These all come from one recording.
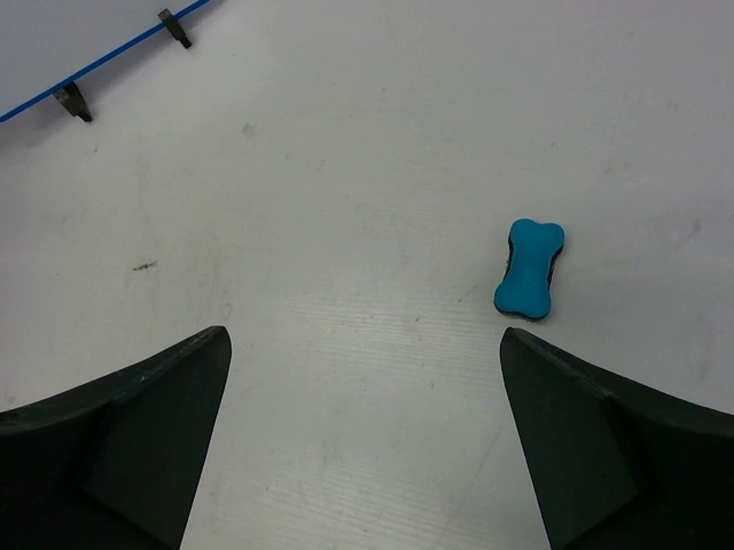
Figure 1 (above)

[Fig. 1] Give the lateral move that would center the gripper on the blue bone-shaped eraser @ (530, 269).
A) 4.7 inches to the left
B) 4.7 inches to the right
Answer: B
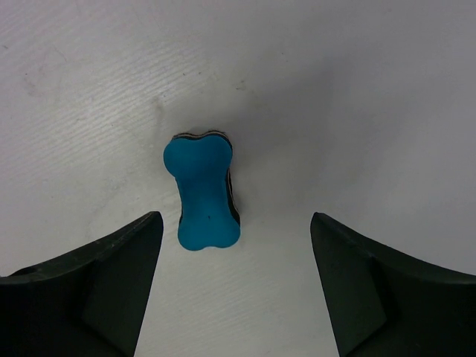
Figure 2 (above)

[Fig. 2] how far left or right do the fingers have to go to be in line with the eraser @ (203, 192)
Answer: 0.6 inches to the left
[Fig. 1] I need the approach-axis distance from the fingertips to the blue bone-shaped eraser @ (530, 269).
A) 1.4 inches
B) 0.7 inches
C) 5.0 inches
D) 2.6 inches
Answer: C
